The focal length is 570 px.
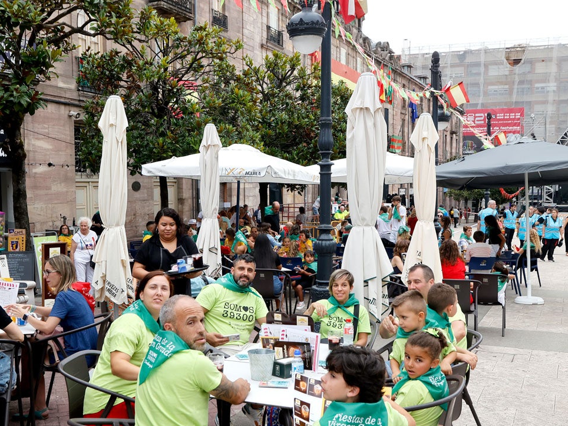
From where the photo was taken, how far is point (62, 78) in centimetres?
1693

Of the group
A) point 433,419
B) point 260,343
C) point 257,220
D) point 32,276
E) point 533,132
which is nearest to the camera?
point 433,419

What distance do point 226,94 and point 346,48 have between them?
2303 cm

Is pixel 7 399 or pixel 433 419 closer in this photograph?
pixel 433 419

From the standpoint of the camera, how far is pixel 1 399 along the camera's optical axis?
452 centimetres

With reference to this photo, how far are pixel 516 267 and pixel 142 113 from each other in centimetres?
930

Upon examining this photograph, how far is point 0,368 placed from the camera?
4.44 meters

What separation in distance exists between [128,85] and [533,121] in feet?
147

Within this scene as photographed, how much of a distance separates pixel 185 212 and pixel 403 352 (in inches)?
803

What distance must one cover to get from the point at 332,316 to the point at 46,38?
9641mm

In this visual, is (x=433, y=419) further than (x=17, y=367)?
No

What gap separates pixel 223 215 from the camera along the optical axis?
15.7m

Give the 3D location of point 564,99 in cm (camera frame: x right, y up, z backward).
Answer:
(2652, 1067, -5578)

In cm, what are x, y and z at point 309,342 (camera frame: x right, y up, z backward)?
(18, -90, -395)

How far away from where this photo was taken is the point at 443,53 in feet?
201

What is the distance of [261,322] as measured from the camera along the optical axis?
16.1 ft

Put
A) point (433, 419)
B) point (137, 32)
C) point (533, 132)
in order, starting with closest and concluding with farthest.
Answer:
point (433, 419) → point (137, 32) → point (533, 132)

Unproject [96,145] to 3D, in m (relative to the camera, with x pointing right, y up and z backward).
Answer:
(-4.74, 1.71, -14.22)

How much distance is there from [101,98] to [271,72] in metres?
7.69

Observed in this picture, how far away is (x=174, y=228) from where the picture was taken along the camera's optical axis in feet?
20.2

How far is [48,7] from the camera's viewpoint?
11163 mm

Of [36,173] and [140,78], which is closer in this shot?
[140,78]

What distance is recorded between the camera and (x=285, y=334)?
3.97 meters
